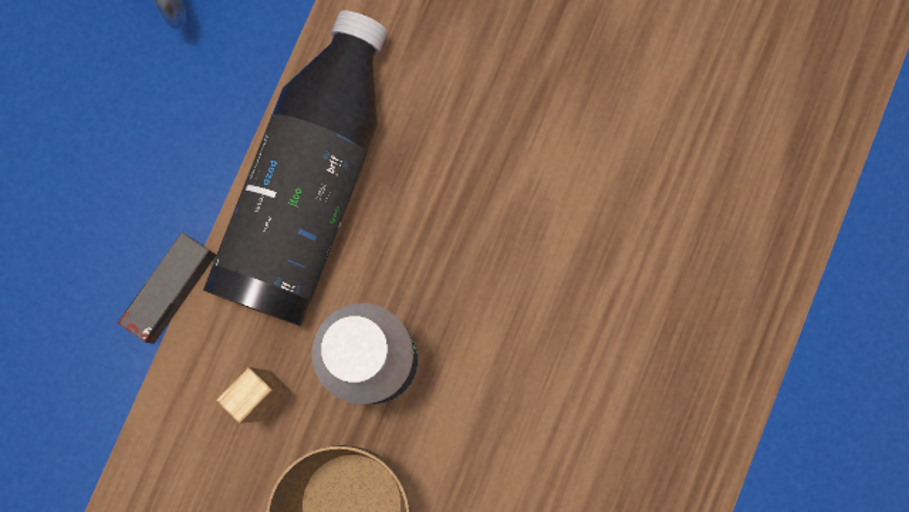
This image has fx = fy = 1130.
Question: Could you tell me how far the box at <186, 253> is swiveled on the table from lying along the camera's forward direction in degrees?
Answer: 33

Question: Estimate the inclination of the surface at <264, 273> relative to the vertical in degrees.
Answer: 80

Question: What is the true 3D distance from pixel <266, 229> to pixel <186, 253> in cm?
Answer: 6.3

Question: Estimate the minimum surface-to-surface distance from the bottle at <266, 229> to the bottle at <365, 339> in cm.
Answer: 1.9

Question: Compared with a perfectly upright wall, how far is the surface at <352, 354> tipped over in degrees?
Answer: 90

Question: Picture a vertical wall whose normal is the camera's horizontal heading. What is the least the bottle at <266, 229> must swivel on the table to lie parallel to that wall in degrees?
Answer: 70

